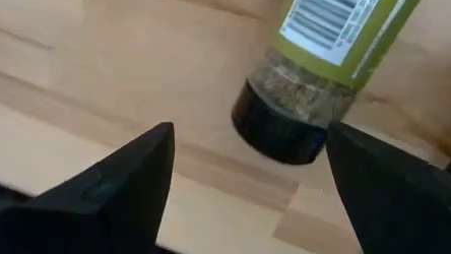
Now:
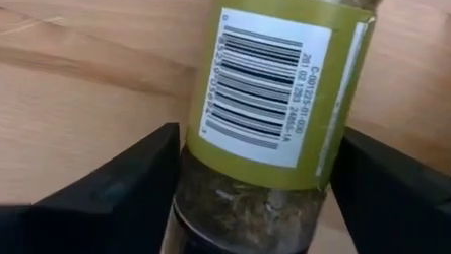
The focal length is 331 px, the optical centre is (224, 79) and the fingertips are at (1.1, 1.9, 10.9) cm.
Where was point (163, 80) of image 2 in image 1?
[255, 7]
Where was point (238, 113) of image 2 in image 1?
[311, 20]
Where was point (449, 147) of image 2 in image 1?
out of view
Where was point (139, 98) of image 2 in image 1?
[237, 19]
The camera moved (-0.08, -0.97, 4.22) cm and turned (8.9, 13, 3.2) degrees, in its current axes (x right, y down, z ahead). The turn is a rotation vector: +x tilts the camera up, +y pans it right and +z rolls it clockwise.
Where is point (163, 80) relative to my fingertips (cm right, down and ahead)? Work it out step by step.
Same point in image 1: (255, 7)
Lens distortion: small
Corrected for the turn = (255, 7) rotated by (-8.9, -13, -3.2) degrees = (177, 60)
Parallax in y = 60 - 80 = -20 px
Pixels from centre = 60 - 79 = -19 px
Depth = (focal length × move down - pixels from centre × move ahead) / parallax = (331 × (-0.97) - (-19) × 4.22) / (-20) = (-321.07 - (-80.18)) / (-20) = -240.89 / (-20) = 12.0 cm
Right of the camera = (x - centre x) × depth / focal length = (163 - 224) × 12.0 / 331 = -2.2 cm
Down from the camera = (y - centre y) × depth / focal length = (80 - 79) × 12.0 / 331 = 0.0 cm
Offset = (right, down, depth) - fingertips = (-2.2, 0.0, 12.0) - (1.1, 1.9, 10.9) = (-3.3, -1.9, 1.1) cm
Between the fingers? no
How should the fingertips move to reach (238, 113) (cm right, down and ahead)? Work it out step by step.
Same point in image 1: (311, 20)
Lens distortion: small
Corrected for the turn = (311, 20) rotated by (-8.9, -13, -3.2) degrees = (231, 71)
Parallax in y = 71 - 113 = -42 px
Pixels from centre = 71 - 79 = -8 px
Depth = (focal length × move down - pixels from centre × move ahead) / parallax = (331 × (-0.97) - (-8) × 4.22) / (-42) = (-321.07 - (-33.76)) / (-42) = -287.31 / (-42) = 6.8 cm
Right of the camera = (x - centre x) × depth / focal length = (238 - 224) × 6.8 / 331 = 0.3 cm
Down from the camera = (y - centre y) × depth / focal length = (113 - 79) × 6.8 / 331 = 0.7 cm
Offset = (right, down, depth) - fingertips = (0.3, 0.7, 6.8) - (1.1, 1.9, 10.9) = (-0.8, -1.2, -4.1) cm
Between the fingers? no
